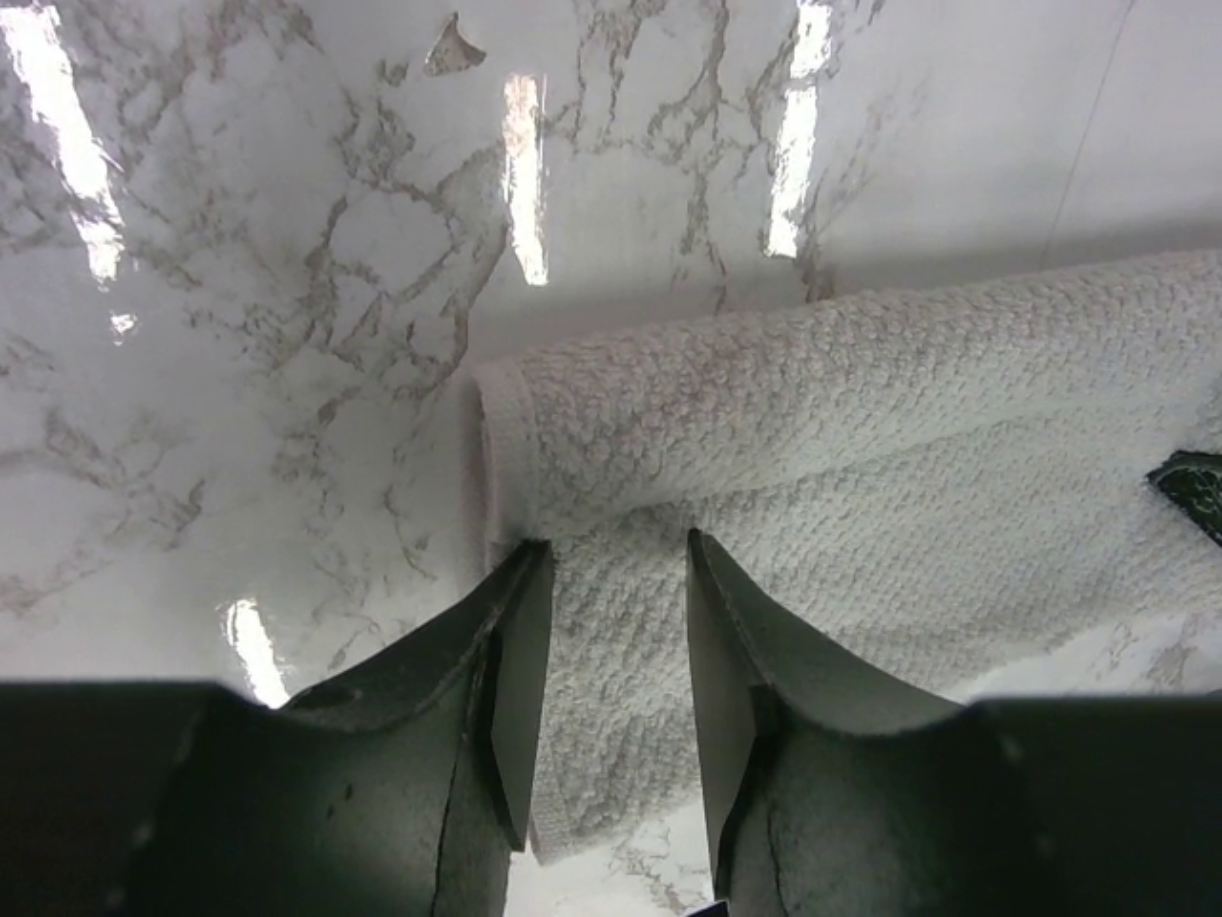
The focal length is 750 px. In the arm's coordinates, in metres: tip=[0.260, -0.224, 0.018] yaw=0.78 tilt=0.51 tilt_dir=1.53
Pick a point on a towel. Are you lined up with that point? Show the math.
Towel: at (923, 463)
Going straight down, the gripper lands at: (602, 537)
Offset right in the picture ~ 0.083 m
Offset up in the picture ~ -0.002 m
Picture right, in the arm's axes = (cos(yaw), sin(yaw)) = (cos(0.78), sin(0.78)) = (0.711, 0.703)
Picture up, in the arm's axes = (-sin(yaw), cos(yaw)) = (-0.703, 0.711)
Move = offset right * picture right + offset up * picture up = 0.083 * (0.711, 0.703) + (-0.002) * (-0.703, 0.711) = (0.060, 0.057) m
New position = tip + move = (0.260, -0.224) + (0.060, 0.057) = (0.320, -0.167) m
Distance to move = sqrt(0.060**2 + 0.057**2) = 0.083 m
Lined up (within 0.02 m)? 0.083 >= 0.02, so no
